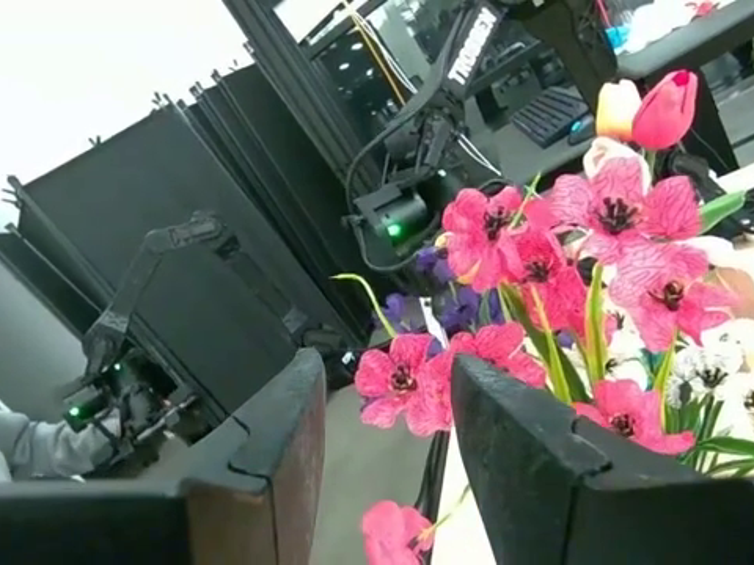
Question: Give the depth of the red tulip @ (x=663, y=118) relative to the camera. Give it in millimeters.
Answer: 309 mm, roughly.

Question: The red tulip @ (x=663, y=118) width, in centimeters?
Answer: Just about 3.1 cm.

